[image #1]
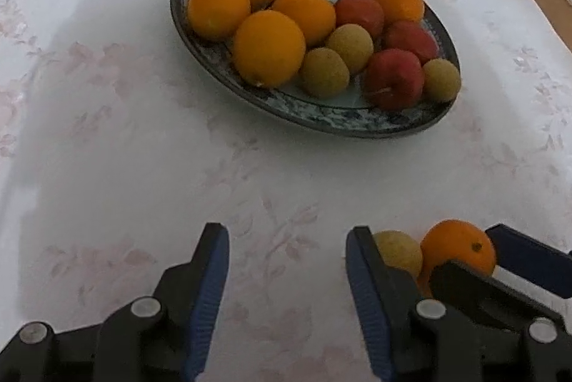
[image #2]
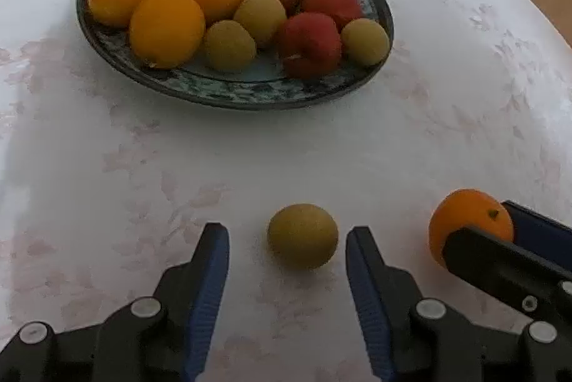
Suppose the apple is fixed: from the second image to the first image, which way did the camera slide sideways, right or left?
left
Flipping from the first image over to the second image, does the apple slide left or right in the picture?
left
